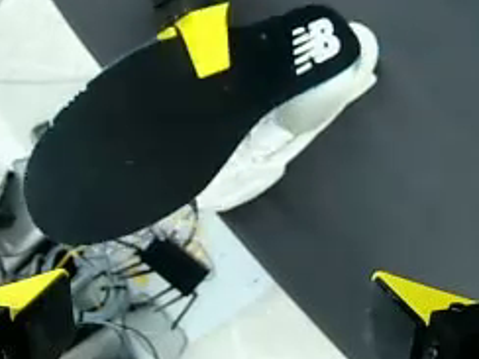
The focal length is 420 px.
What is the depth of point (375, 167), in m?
0.509
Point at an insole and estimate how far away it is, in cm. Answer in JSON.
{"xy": [144, 140], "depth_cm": 21.5}
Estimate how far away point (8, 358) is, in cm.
6.8
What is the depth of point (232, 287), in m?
1.217
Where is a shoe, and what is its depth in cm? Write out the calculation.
Position in the image: (269, 161)
Endpoints: (215, 211), (376, 39)
Size in pixels = sqrt((376 - 215)**2 + (211 - 39)**2) = 236 px
Real size ~ 27.1 cm
Distance = focal length * real size / size in pixels = 420 * 27.1 / 236 = 48.2 cm
